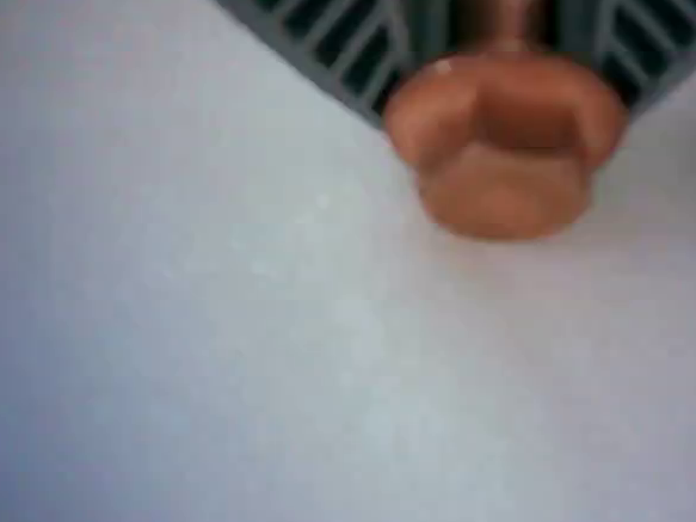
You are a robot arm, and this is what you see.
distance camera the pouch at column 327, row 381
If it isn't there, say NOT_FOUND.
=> NOT_FOUND
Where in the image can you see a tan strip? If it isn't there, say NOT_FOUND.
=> NOT_FOUND
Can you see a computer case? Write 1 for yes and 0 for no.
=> 0
I'm trying to tell which is farther from the camera, pixel column 195, row 308 or the orange bolt at column 505, row 154. If it isn't there, say NOT_FOUND.
=> Pixel column 195, row 308 sits farther back.
